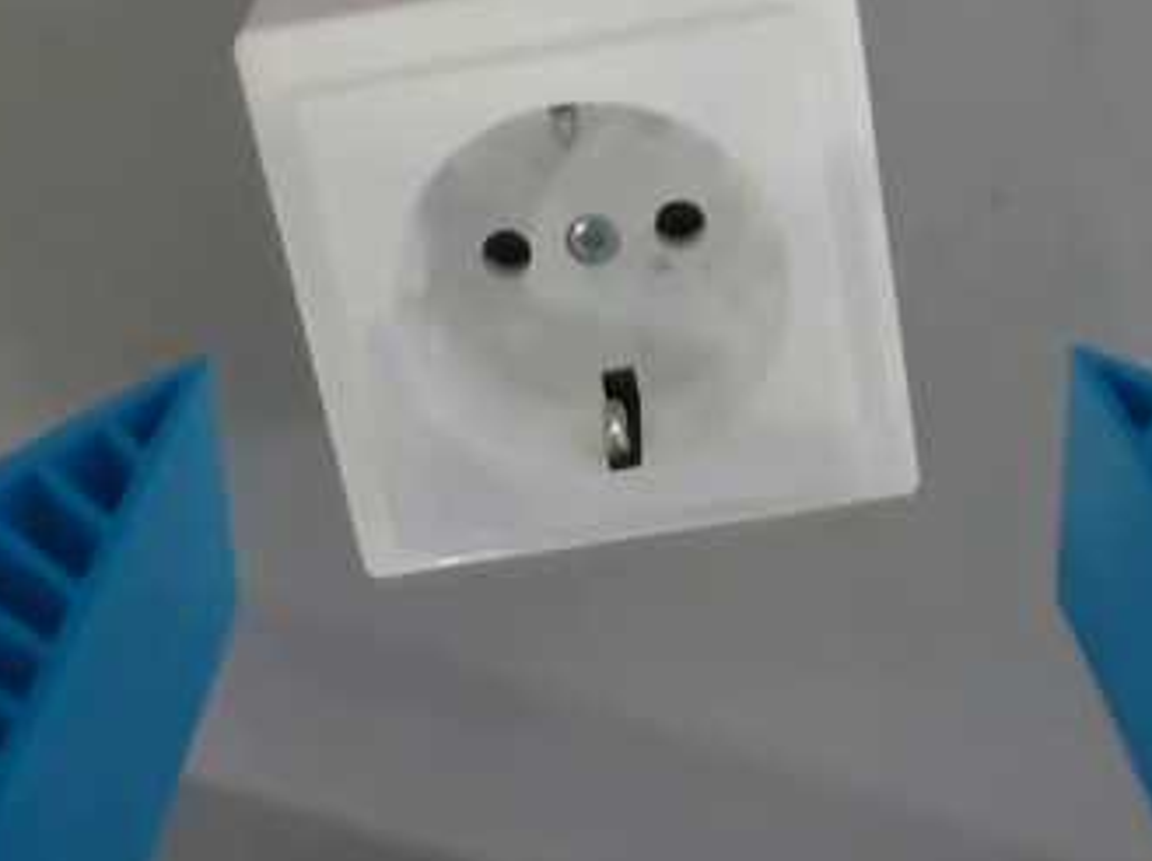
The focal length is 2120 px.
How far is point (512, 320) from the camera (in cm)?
22.5
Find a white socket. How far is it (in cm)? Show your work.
Position in the image: (568, 152)
Endpoints: (293, 263), (873, 169)
Size in pixels = √((873 − 293)² + (263 − 169)²) = 588 px
Real size ≈ 5.8 cm
Distance from the camera = focal length × real size / size in pixels = 2120 × 5.8 / 588 = 20.9 cm
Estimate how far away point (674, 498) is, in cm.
21.7
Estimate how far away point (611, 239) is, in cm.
22.4
